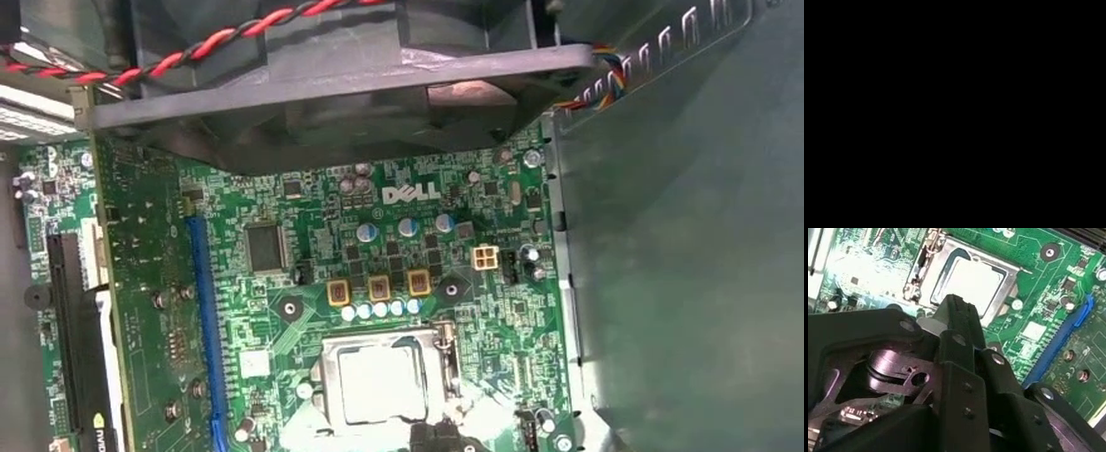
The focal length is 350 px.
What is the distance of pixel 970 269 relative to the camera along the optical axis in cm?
21.6

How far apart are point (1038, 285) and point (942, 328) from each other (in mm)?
115

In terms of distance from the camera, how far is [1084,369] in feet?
0.695

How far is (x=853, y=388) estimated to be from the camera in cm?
10.6

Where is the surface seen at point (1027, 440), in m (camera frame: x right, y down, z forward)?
(0.017, 0.025, 0.087)

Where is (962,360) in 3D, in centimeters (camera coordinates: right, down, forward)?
(0.2, 0.6, 11.0)

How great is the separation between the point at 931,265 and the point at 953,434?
0.510 ft

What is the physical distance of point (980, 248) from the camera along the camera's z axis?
213 mm

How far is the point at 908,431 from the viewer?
3.14 inches

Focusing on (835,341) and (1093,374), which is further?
(1093,374)

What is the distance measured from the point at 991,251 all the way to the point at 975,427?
0.157 meters

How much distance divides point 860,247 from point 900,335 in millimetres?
125

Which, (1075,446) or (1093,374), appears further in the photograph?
(1093,374)

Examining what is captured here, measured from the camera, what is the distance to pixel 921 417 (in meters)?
0.086

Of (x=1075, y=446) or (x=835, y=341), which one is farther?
(x=1075, y=446)

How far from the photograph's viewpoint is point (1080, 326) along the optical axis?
230mm

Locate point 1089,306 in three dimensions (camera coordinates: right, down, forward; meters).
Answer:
(0.082, -0.021, 0.224)

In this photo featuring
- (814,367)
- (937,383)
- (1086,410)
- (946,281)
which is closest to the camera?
(814,367)

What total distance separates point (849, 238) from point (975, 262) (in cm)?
7.7

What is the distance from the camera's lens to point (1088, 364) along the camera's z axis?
0.689 feet

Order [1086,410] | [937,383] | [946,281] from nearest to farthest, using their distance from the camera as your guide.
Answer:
[937,383]
[1086,410]
[946,281]

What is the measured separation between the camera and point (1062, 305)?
23.9 centimetres

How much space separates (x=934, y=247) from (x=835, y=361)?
13.8 cm
